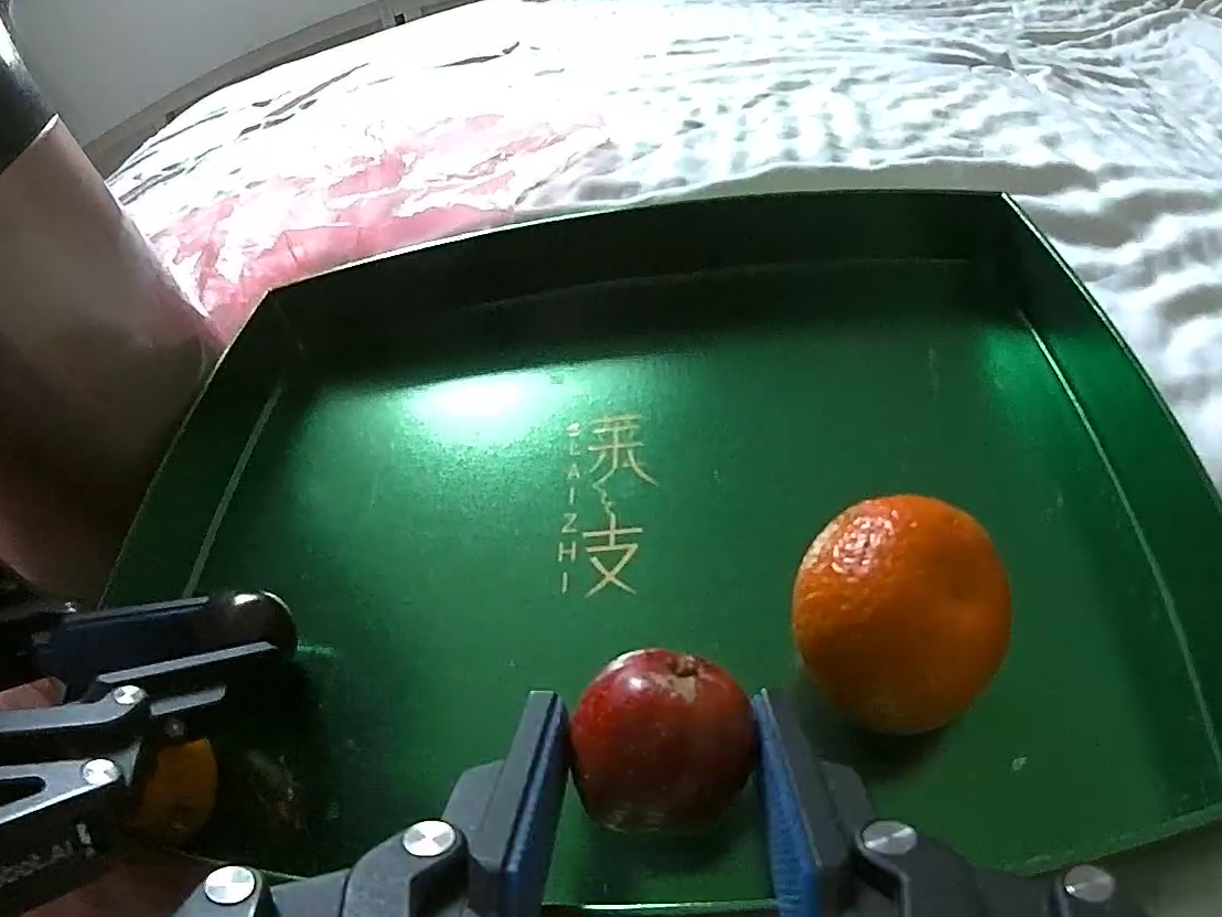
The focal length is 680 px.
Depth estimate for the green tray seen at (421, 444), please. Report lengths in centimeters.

20.6

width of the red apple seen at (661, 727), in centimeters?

3.1

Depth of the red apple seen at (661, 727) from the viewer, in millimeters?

104

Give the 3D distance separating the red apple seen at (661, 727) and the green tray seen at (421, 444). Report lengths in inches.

5.5

